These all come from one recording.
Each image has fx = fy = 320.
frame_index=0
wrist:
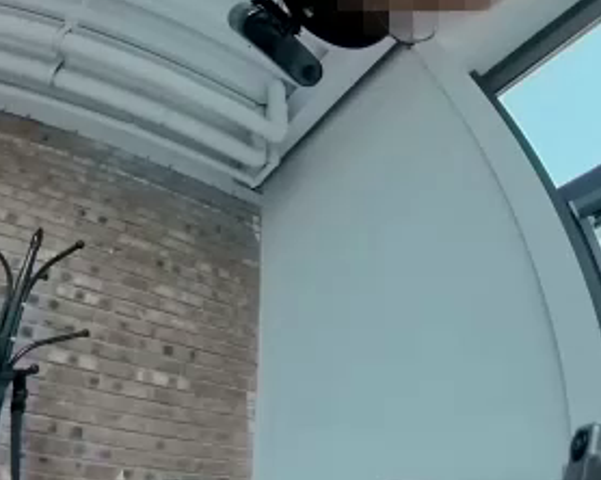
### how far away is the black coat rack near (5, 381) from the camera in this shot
approx. 0.447 m

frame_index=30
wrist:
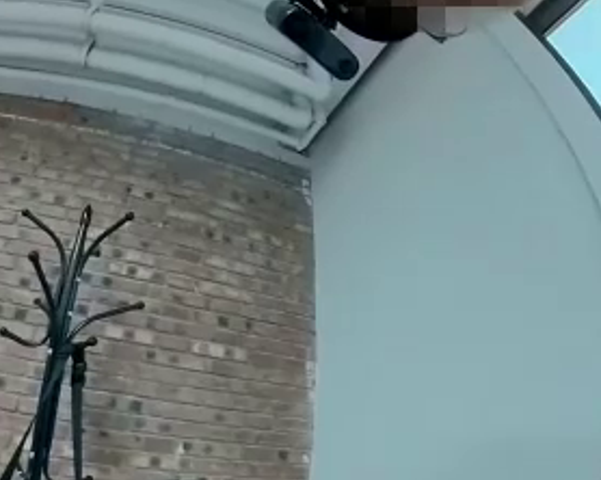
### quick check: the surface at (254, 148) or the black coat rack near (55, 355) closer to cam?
the black coat rack near (55, 355)

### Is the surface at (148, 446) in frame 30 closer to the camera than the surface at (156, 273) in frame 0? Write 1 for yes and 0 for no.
1

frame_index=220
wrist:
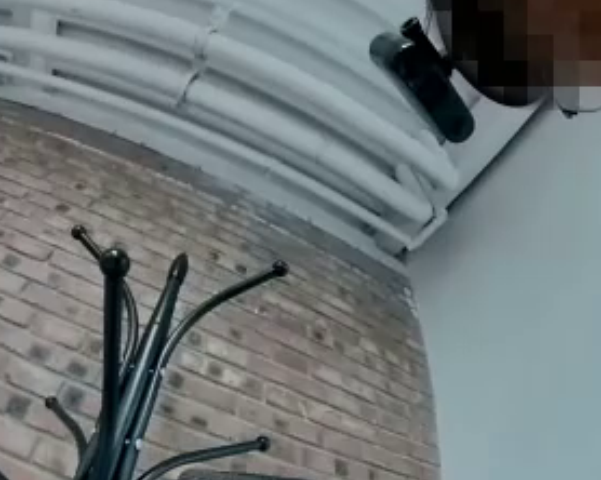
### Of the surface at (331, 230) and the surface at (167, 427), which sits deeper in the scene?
the surface at (331, 230)

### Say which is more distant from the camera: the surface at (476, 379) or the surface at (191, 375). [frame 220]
the surface at (476, 379)

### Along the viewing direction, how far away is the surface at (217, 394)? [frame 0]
approx. 1.134 m

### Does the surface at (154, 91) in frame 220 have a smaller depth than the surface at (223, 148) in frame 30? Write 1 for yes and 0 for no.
1

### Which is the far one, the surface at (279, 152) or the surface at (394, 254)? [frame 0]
the surface at (279, 152)

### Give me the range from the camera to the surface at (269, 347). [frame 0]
approx. 1.364 m

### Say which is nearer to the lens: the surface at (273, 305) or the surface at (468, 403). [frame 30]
the surface at (468, 403)

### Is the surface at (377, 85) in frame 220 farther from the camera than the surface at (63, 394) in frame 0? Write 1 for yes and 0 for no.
1

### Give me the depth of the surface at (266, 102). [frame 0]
approx. 1.777 m

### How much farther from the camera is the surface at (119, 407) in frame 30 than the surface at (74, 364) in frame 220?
0.324 m

